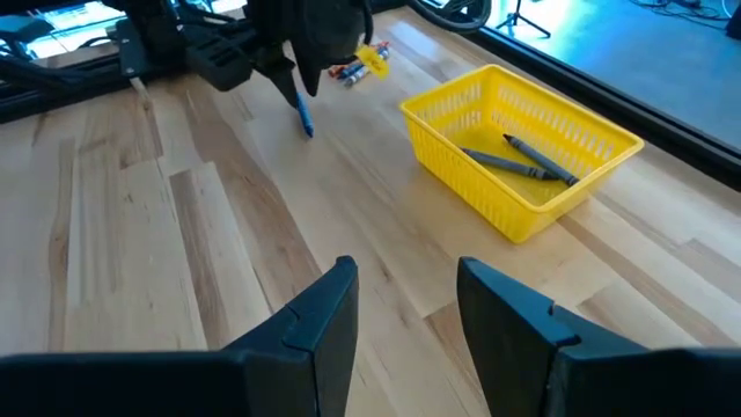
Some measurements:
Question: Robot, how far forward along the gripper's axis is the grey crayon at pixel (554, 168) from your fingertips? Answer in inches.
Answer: 8.5 inches

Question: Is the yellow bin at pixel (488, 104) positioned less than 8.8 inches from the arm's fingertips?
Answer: no

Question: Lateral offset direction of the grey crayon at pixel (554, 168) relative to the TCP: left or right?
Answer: right

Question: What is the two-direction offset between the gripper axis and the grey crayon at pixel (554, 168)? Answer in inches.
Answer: right 5.5 inches and down 1.0 inches

